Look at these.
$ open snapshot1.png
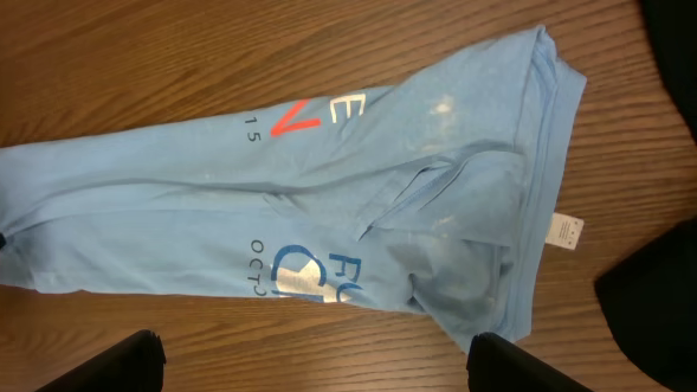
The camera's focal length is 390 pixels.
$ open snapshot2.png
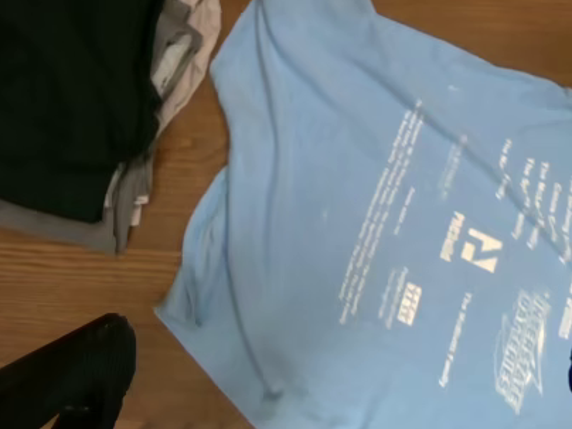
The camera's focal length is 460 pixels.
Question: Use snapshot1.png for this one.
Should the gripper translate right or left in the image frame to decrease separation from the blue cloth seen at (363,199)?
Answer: Right.

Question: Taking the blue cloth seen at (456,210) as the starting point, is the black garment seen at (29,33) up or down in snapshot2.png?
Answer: Up.

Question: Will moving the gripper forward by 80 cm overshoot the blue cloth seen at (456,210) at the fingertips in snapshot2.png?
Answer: Yep.

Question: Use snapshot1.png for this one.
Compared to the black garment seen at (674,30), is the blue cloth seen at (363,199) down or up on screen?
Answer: Down.

